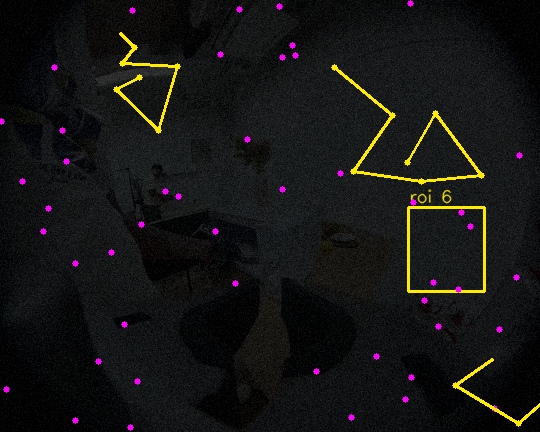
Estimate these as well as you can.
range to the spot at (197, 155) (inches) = 96.3
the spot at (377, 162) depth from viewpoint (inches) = 25.9
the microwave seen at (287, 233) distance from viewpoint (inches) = 10.6
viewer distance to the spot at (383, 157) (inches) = 24.5
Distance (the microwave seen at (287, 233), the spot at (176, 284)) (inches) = 73.3
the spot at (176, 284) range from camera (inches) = 52.4
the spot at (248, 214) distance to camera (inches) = 16.2
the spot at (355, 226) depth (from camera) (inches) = 34.2
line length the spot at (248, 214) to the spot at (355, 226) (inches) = 33.5
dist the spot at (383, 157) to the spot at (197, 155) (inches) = 122.7
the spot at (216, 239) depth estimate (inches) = 15.7
